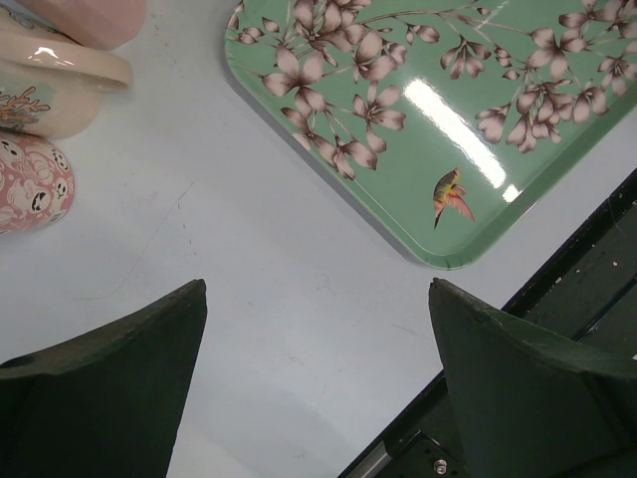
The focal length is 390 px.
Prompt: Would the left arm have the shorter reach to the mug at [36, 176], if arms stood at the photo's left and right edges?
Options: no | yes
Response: yes

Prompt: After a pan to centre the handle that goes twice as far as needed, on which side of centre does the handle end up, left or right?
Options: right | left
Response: right

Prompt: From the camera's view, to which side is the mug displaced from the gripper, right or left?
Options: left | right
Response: left

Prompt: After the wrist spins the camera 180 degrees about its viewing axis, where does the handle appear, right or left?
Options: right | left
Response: right

